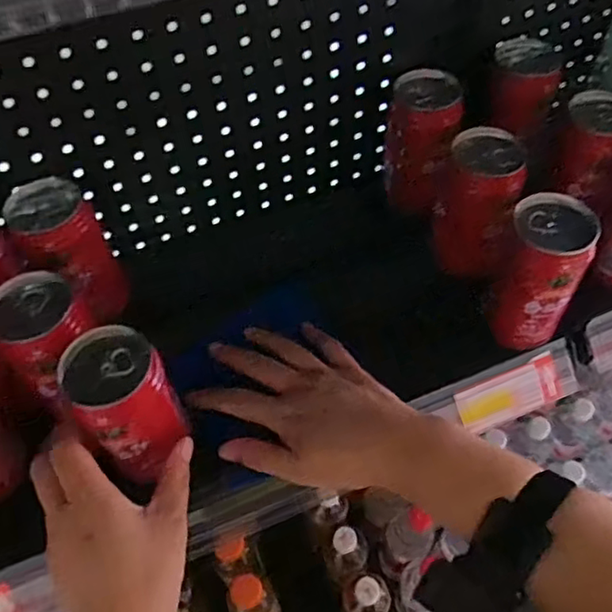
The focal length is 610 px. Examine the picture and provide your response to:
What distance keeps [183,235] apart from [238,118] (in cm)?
13.1

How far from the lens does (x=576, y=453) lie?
91.7 cm

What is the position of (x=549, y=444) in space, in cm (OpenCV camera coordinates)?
(36.8, 20.9, 92.2)

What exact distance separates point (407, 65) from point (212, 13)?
186 millimetres

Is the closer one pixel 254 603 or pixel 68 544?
pixel 68 544

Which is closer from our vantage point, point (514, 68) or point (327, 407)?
point (327, 407)

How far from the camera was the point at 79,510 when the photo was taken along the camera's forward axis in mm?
356

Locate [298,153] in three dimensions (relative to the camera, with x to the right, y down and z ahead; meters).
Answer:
(-0.007, -0.142, 0.566)

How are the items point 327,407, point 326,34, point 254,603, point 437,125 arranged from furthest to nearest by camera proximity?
point 254,603 → point 437,125 → point 326,34 → point 327,407

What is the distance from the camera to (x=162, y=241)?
577 millimetres

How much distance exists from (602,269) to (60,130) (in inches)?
18.30

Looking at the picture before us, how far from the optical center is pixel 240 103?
500 millimetres

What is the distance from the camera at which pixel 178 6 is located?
0.422 metres

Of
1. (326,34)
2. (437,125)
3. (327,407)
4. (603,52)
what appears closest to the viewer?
(327,407)

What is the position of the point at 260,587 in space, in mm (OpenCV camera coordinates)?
(-60, 369, 801)

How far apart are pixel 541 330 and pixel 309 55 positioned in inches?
11.22

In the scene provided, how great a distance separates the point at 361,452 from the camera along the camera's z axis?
0.400 meters

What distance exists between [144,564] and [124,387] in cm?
10.3

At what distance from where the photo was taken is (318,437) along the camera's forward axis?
414mm

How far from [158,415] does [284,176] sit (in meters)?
0.279

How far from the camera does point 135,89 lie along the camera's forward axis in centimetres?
45.8

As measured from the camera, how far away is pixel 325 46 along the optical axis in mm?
489

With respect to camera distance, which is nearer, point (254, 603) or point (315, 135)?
point (315, 135)
